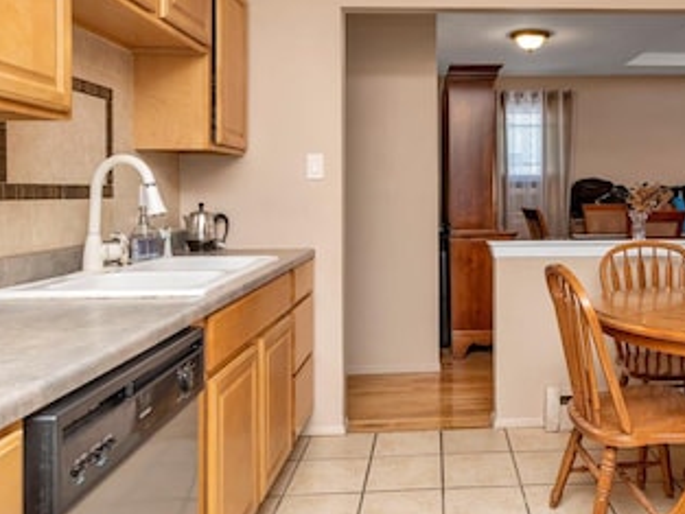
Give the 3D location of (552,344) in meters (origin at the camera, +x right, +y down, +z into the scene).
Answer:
(1.05, 0.44, 3.09)

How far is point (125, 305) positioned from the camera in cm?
168

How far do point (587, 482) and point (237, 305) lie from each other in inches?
61.1

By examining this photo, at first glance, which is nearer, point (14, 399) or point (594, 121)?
point (14, 399)

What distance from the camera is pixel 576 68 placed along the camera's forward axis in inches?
240

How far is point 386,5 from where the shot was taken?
9.96 feet

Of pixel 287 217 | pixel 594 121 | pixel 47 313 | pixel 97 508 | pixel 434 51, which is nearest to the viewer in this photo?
pixel 97 508

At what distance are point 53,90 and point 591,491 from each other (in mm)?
2192

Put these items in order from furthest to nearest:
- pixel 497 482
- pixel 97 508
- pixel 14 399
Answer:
pixel 497 482 > pixel 97 508 > pixel 14 399

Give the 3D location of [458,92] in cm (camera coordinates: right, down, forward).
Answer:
(91, -127, 485)

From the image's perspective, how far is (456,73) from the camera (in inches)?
191

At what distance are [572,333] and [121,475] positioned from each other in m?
1.28

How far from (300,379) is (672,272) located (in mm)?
1751

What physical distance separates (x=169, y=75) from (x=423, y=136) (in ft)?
5.58

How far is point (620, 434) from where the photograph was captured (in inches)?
72.2

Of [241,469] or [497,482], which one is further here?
[497,482]

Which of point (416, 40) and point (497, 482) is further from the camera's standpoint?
point (416, 40)

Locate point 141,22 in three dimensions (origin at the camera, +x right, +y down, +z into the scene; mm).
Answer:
(-619, -754, 2190)

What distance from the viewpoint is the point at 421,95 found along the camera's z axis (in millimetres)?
3889

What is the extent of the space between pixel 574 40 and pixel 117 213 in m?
3.91

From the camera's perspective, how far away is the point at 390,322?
13.5 ft

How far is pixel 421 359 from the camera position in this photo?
412 cm

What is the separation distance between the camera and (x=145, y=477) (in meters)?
1.38
